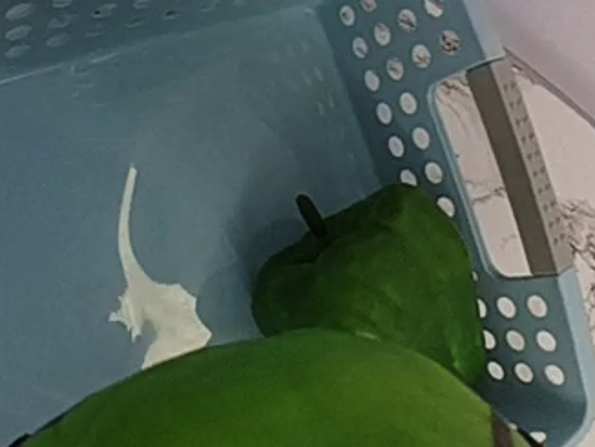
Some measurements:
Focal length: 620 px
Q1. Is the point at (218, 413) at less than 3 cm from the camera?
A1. no

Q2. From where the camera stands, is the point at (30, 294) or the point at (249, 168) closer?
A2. the point at (30, 294)

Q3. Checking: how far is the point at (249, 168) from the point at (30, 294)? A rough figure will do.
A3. 10 cm

